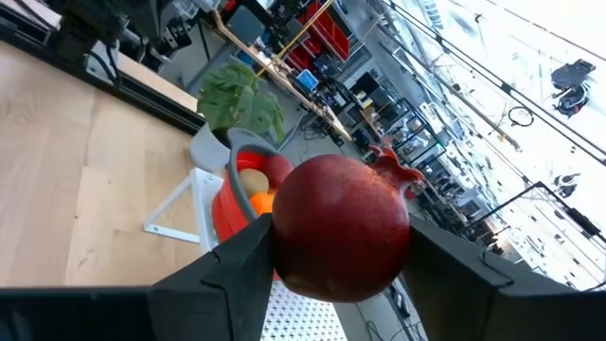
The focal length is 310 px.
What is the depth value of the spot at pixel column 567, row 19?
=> 388.3 cm
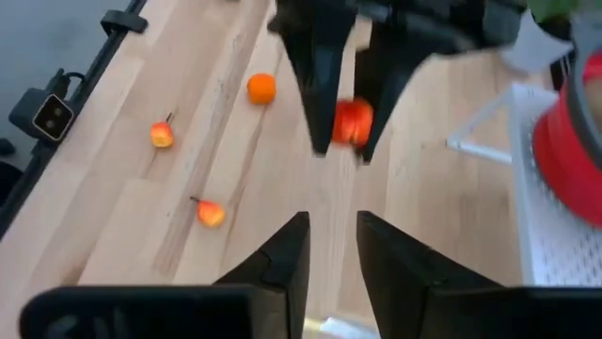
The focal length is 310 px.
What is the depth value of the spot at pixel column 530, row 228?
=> 27.4 cm
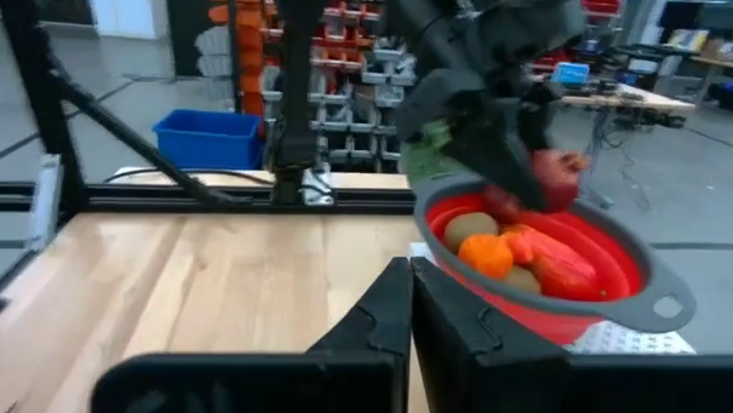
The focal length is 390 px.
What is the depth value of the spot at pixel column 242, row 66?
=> 261.6 cm
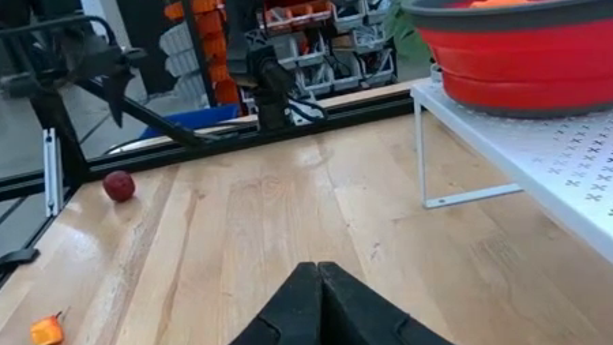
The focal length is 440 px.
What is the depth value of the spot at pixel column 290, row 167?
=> 66.0 cm
